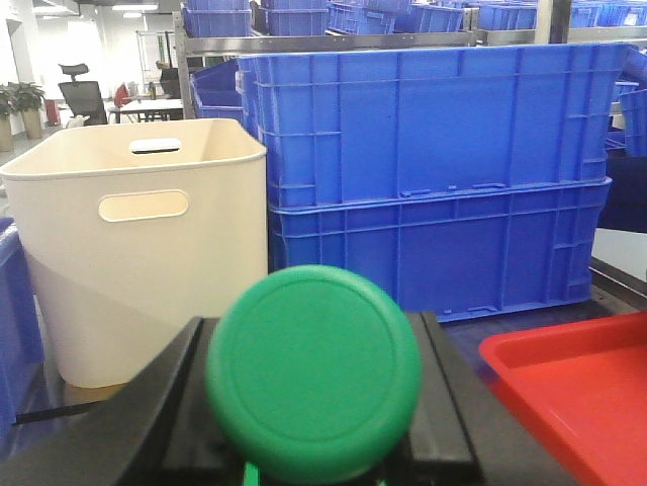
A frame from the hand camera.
Question: Please tell me how long the crates is. Answer in a sentence.
Answer: I make the crates about 15.8 in.

Question: 10 in wide hole, the crates pass or not
Yes or no?
Answer: Yes

Question: If I drew a straight line from the green button to the crates, how long would it be? Tell me briefly.
Answer: approx 20.0 in

Question: how far is the red tray from the tub in real life
Answer in a sentence.
Answer: I'd say 17.6 in.

